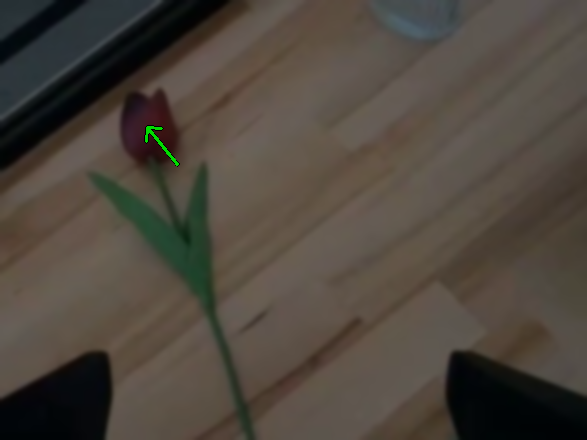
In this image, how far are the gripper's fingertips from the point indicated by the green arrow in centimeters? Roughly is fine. Approximately 27 cm.
